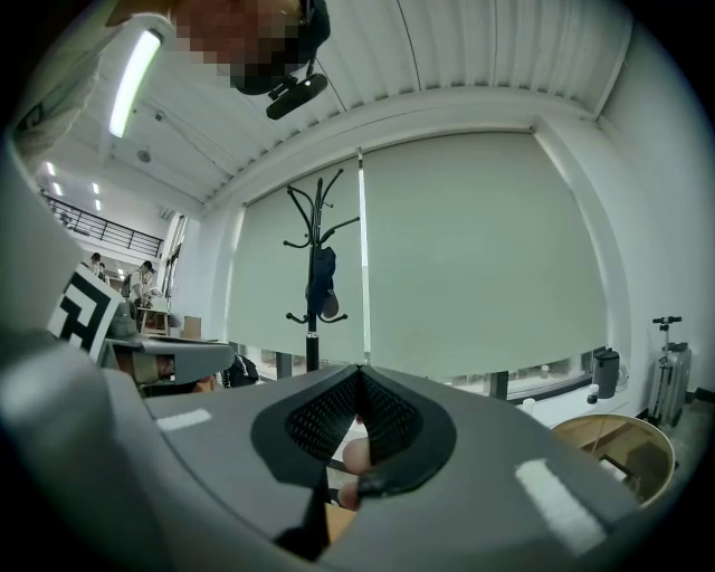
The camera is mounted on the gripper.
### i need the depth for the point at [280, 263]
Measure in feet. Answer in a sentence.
The camera is 5 ft from the point at [280, 263].

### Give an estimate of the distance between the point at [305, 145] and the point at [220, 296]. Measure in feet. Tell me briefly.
Around 6 ft, point to point.

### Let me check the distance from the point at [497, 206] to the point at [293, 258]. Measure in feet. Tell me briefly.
roughly 5 ft

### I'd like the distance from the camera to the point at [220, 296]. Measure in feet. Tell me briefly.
Estimated at 6 ft.

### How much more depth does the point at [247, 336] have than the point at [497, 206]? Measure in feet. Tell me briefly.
About 2 ft further away.

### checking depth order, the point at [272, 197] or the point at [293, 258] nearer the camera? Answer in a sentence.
The nearer one is the point at [293, 258].

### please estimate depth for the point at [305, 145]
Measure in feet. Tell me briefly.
Approximately 5 ft.

